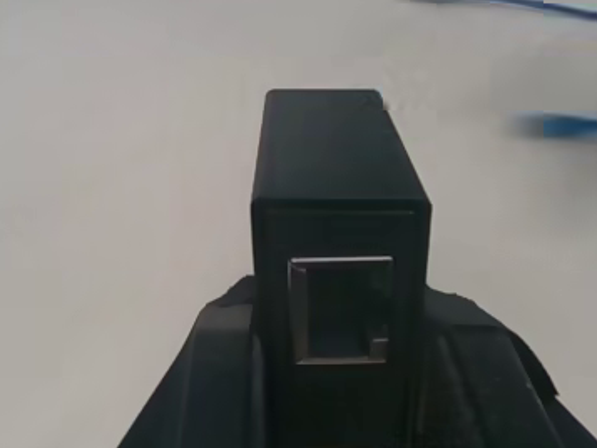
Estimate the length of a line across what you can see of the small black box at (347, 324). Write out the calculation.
Physical size ≈ 1.9 cm
Endpoints: (256, 324), (420, 324)
Size in the image = 420 - 256 = 164 px
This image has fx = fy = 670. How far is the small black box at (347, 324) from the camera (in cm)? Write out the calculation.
Distance from the camera = focal length · physical size / size in the image = 670 · 1.9 / 164 = 7.8 cm
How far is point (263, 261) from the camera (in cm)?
7.5
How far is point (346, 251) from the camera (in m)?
0.074
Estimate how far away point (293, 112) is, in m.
0.102
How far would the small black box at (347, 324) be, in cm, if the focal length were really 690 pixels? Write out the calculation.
Distance from the camera = focal length · physical size / size in the image = 690 · 1.9 / 164 = 8.0 cm
